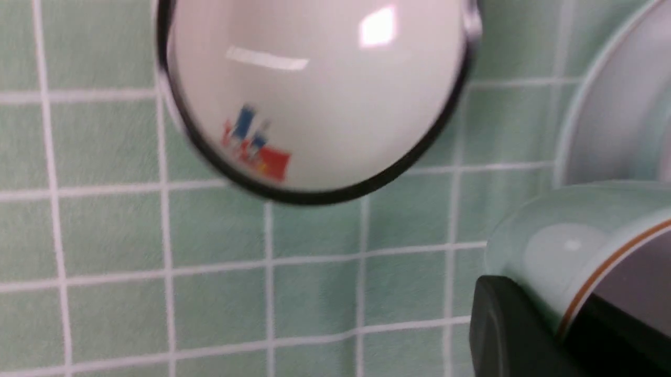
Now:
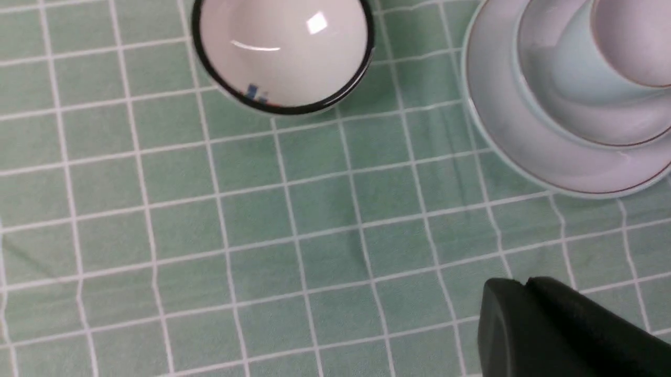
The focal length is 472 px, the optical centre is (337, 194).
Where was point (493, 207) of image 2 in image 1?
hidden
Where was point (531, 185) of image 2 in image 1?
hidden
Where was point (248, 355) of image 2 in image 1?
out of view
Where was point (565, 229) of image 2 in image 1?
hidden
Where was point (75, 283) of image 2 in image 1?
out of view
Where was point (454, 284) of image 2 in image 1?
out of view
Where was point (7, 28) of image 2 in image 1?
out of view
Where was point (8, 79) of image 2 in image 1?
out of view
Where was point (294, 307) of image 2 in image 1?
out of view
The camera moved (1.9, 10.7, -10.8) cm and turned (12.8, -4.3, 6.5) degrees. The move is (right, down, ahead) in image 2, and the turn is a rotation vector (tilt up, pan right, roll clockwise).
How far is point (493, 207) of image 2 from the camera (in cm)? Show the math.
Match in image 1: hidden, so can't triangulate
Estimated depth: about 34.8 cm
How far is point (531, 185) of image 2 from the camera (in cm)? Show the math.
Match in image 1: hidden, so can't triangulate
Estimated depth: about 35.2 cm
